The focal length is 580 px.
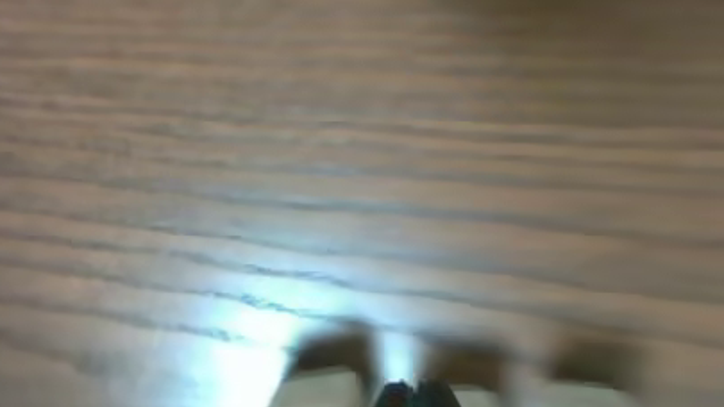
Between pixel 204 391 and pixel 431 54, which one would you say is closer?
pixel 431 54

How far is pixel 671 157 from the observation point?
17.6 centimetres

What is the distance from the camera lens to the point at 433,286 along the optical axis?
0.194 metres

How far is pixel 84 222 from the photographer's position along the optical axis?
20.5 centimetres

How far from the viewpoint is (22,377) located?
8.64 inches

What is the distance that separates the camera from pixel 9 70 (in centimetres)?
19.8

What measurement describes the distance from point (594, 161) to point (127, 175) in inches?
6.03

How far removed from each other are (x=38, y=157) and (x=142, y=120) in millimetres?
39

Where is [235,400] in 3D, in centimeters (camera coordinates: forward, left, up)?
(21.1, 4.5, -7.1)

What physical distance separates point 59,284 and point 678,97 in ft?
0.709

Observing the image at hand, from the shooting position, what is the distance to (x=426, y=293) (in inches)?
7.66

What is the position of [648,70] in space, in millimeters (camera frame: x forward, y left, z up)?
(172, -88, 41)

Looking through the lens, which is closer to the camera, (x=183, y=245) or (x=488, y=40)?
(x=488, y=40)

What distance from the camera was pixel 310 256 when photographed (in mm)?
197

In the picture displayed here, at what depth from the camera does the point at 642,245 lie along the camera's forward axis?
0.598ft

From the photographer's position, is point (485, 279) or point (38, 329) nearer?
point (485, 279)

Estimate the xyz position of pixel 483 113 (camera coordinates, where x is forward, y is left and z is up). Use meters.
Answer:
(0.181, -0.039, 0.028)

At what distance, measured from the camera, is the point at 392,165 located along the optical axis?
0.616 feet

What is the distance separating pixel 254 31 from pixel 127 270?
3.65 inches

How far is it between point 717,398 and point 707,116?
9.7cm

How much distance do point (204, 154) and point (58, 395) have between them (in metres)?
0.108
